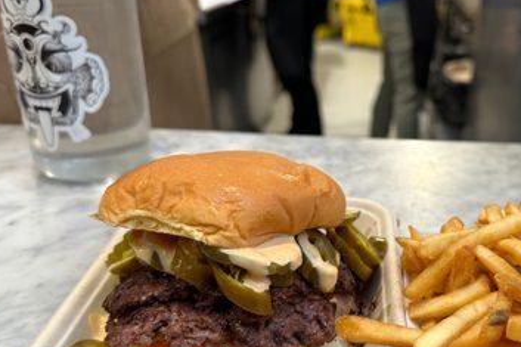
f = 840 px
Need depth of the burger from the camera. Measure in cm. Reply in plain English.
Maybe 36.5 cm.
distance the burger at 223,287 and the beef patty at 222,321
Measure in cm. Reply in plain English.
My estimate is 1.6 cm.
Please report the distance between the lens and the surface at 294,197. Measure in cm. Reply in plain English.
Roughly 38.7 cm from the viewpoint.
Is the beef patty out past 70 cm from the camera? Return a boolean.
false
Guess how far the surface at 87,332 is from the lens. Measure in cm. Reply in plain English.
It's about 38.5 cm away.
